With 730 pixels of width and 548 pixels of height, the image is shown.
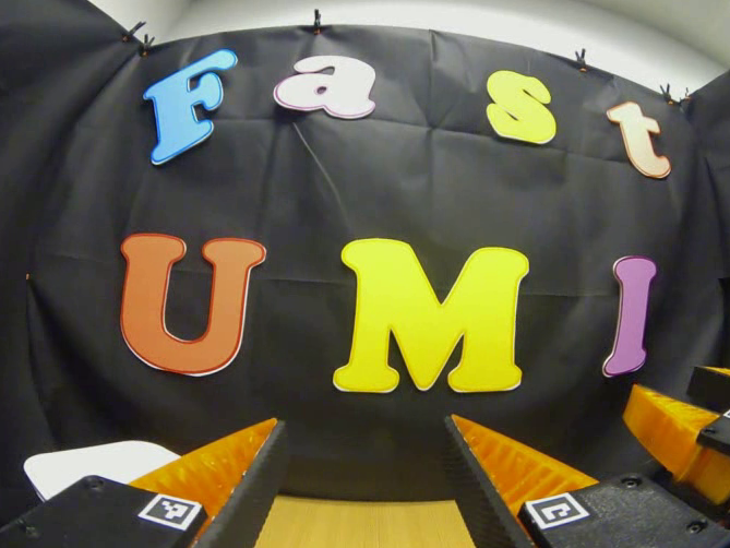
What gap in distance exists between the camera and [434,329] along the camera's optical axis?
1.813 ft

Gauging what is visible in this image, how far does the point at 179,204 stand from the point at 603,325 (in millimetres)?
851

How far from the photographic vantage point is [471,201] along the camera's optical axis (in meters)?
0.60

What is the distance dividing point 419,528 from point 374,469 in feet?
0.58

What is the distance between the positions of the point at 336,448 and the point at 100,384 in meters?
0.48

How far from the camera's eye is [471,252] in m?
0.58

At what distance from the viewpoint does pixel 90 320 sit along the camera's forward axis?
1.717 feet

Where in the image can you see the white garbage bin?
(81, 467)

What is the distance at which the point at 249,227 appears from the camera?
23.28 inches

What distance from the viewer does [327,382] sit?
54.4cm

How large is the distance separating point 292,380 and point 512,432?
39.8cm

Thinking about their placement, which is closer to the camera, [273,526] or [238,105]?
[273,526]

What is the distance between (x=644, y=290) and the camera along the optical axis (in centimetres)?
54.1

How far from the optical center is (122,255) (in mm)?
573

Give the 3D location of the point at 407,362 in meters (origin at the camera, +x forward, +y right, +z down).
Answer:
(0.546, 0.069, 0.164)

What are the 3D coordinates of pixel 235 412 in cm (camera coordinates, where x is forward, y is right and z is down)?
(53.1, -22.6, 26.9)

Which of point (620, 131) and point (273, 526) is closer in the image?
point (273, 526)
